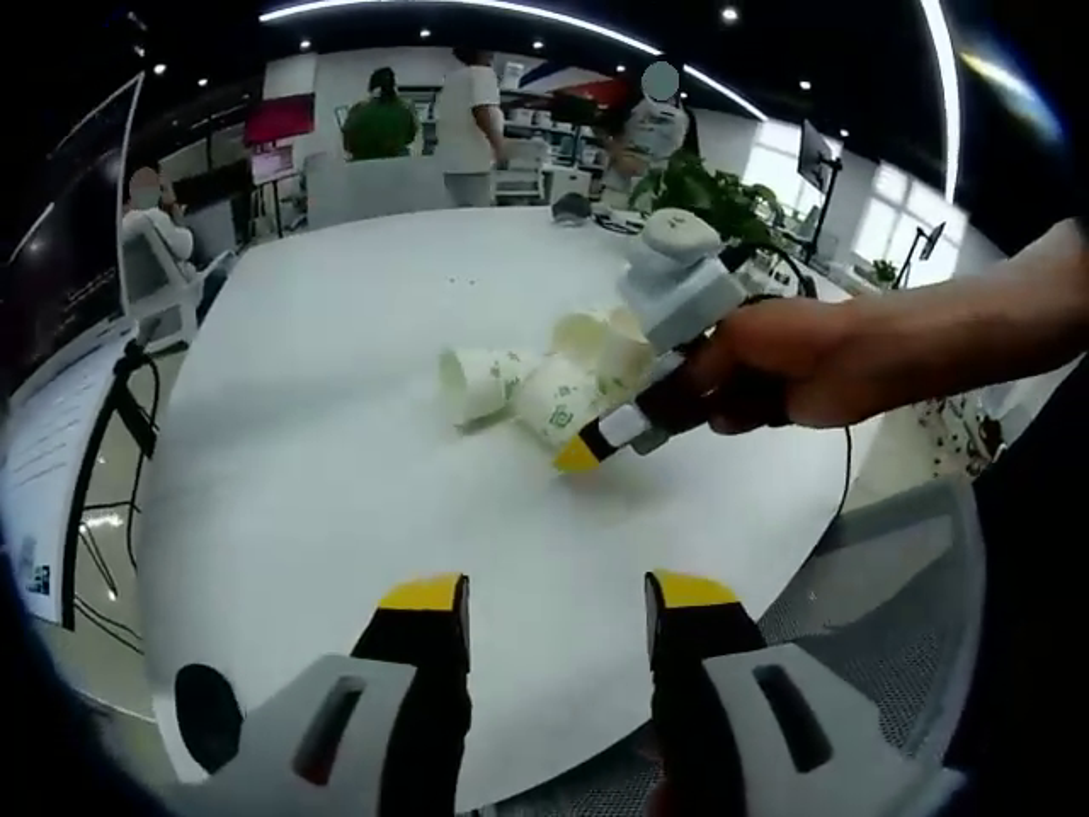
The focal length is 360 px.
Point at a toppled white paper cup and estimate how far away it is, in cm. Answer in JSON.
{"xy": [478, 378], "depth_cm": 29.7}
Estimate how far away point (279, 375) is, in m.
0.349
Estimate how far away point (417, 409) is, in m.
0.346
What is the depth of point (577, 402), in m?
0.303
